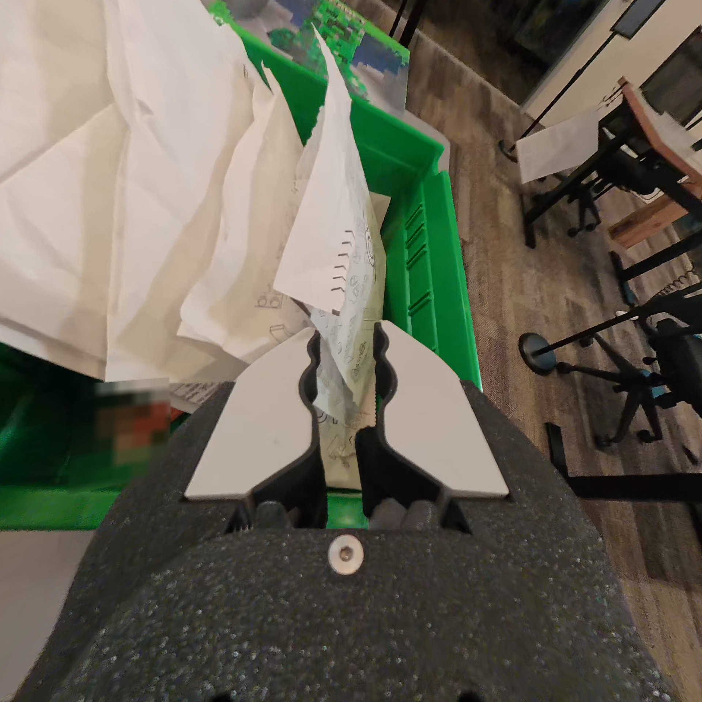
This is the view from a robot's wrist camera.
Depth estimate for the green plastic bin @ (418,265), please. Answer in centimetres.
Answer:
23.7 cm
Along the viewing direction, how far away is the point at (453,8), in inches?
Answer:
104.0 in
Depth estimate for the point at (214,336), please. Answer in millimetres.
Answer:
109 mm
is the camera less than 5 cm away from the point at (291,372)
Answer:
no
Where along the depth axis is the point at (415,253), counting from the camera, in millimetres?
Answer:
243 mm
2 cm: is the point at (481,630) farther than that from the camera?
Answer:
yes
